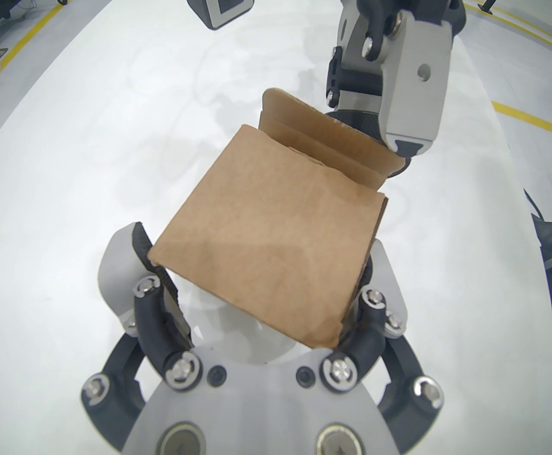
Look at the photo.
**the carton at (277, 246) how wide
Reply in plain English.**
I'd put it at 8.3 cm.

